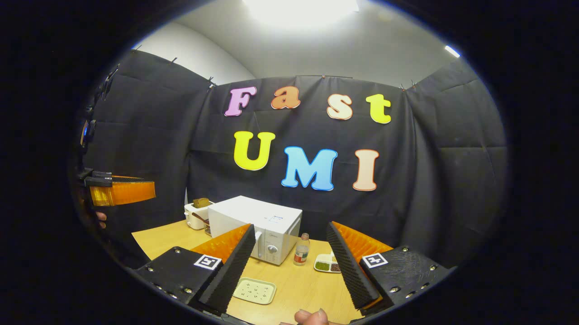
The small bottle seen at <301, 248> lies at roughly 51 centimetres from the camera.
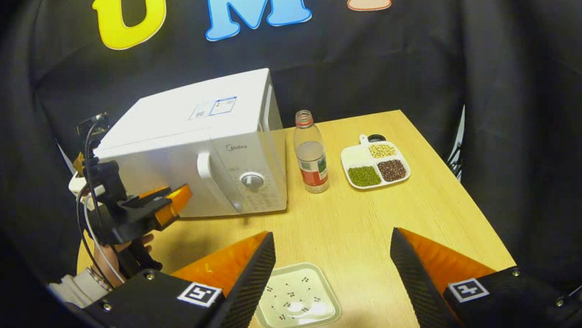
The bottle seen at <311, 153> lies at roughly 44 centimetres from the camera.
